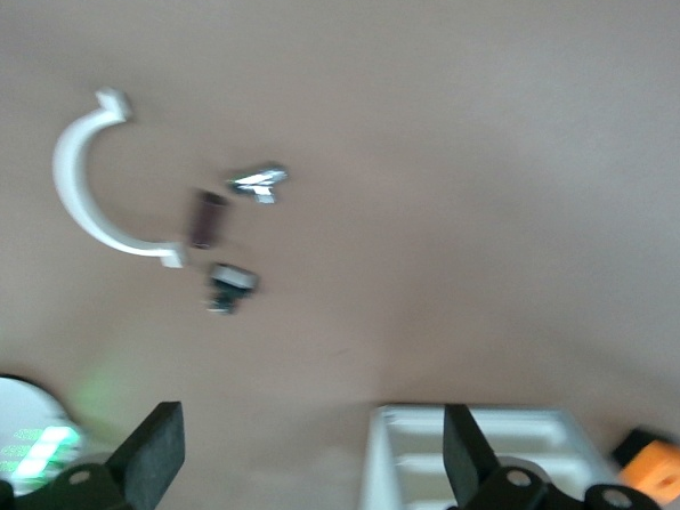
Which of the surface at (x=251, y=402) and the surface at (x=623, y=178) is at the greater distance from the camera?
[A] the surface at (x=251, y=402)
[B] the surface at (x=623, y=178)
[A] the surface at (x=251, y=402)
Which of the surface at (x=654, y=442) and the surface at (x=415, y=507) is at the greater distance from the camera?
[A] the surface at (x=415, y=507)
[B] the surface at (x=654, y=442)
[B] the surface at (x=654, y=442)
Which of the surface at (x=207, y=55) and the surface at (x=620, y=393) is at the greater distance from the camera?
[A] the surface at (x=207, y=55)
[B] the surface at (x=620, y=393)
[B] the surface at (x=620, y=393)
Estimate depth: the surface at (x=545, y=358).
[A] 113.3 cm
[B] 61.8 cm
[B] 61.8 cm
